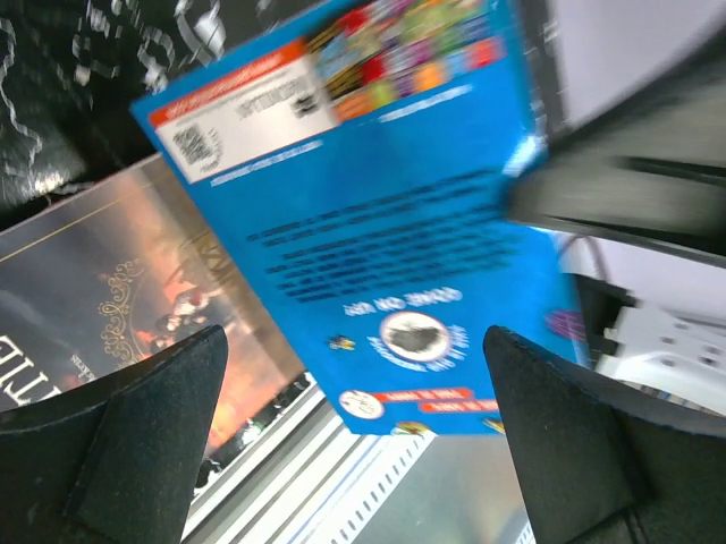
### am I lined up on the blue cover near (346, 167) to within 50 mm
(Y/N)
Y.

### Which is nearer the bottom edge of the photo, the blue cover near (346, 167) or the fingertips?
The fingertips.

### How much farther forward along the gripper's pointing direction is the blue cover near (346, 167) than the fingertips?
Approximately 45 mm.

